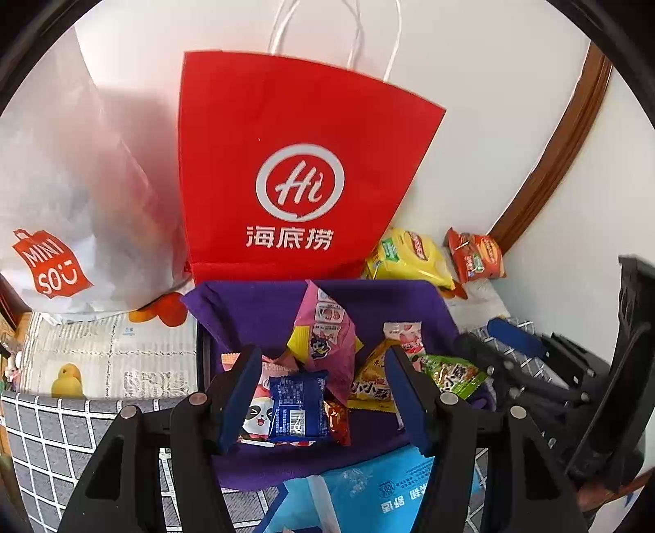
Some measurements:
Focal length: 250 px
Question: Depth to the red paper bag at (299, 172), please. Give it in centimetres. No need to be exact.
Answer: 21 cm

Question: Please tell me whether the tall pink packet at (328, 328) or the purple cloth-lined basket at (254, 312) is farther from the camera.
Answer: the purple cloth-lined basket

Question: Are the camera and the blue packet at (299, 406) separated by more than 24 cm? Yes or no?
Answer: no

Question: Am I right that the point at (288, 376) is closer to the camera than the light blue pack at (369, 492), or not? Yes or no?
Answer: no

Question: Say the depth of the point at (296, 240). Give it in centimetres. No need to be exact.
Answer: 27 cm

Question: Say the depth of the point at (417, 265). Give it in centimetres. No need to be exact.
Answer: 39 cm

